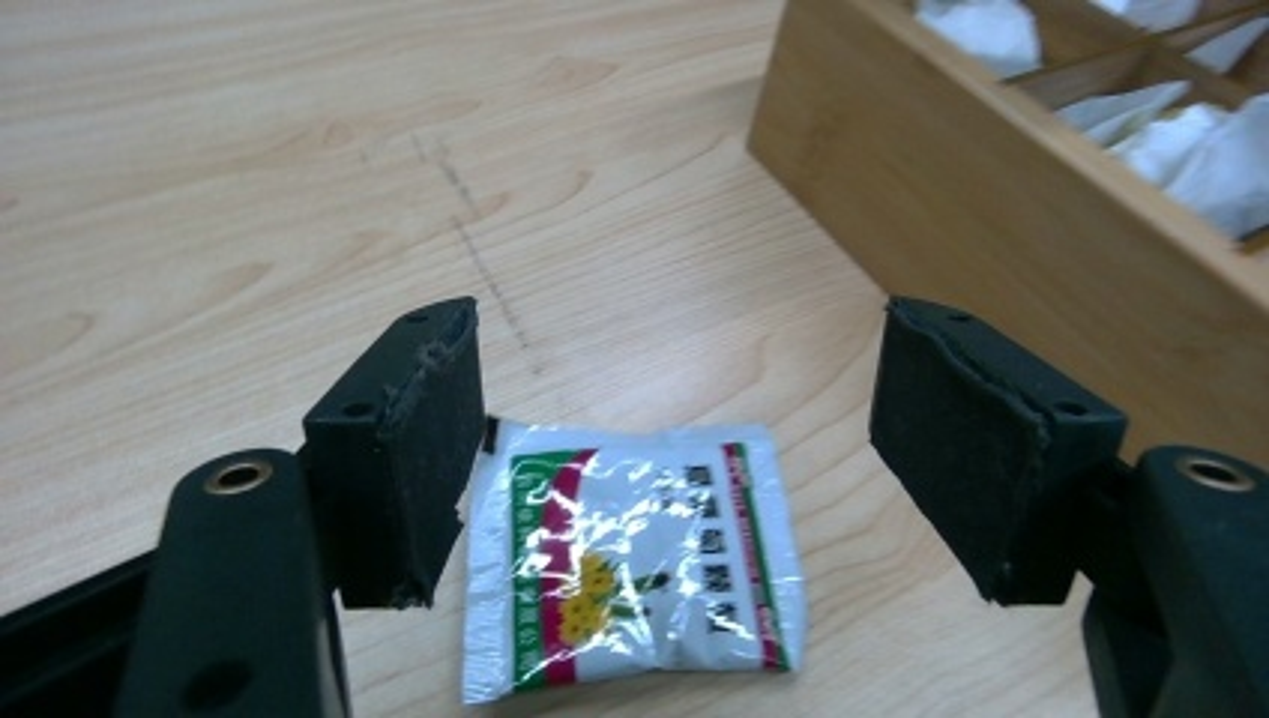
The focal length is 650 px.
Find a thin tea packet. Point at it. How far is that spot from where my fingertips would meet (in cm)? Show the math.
Where the fingertips would meet: pixel (663, 331), depth ~ 10.8 cm
Thin tea packet: pixel (635, 572), depth ~ 15.5 cm
Ahead = object depth - fingertip depth = 15.5 - 10.8 = 4.7 cm
Right of the fingertips ~ -0.4 cm
Down from the fingertips ~ 5.5 cm
Distance = sqrt(ahead**2 + right**2 + down**2) = sqrt(4.7**2 + (-0.4)**2 + 5.5**2) = 7.2 cm
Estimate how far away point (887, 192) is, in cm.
20.9
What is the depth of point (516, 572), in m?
0.154
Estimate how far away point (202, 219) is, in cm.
21.9
